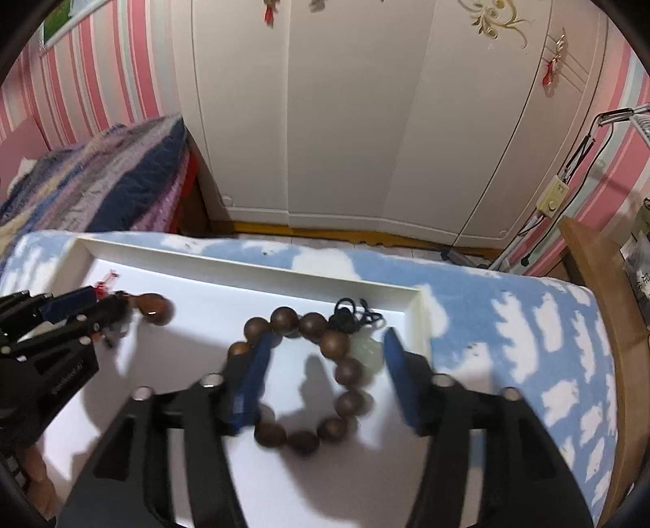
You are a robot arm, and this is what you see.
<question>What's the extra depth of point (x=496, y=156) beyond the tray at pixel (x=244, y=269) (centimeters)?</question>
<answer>55.4 centimetres</answer>
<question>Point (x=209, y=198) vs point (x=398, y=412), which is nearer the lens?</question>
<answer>Point (x=398, y=412)</answer>
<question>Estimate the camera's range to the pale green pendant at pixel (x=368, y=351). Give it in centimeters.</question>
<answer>15.9 centimetres</answer>
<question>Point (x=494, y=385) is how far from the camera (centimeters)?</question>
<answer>15.2 centimetres</answer>
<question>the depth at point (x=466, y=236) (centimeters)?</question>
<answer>108.3 centimetres</answer>
